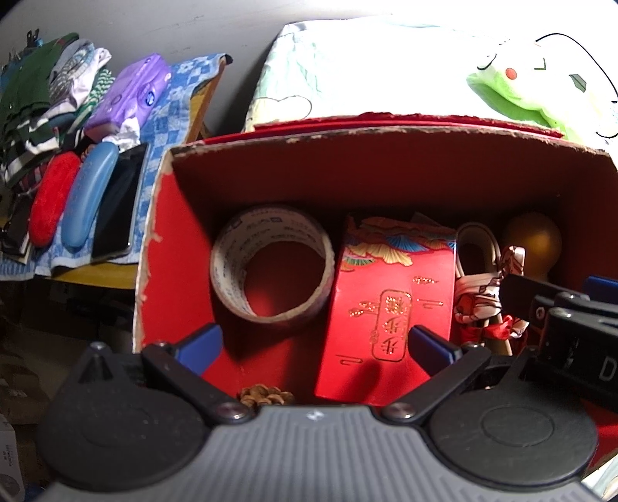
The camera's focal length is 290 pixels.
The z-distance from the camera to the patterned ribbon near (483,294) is 172 millimetres.
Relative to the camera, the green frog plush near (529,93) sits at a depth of 237 millimetres.
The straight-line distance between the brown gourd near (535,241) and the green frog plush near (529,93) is 221 millimetres.
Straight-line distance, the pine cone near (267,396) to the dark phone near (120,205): 294 millimetres.
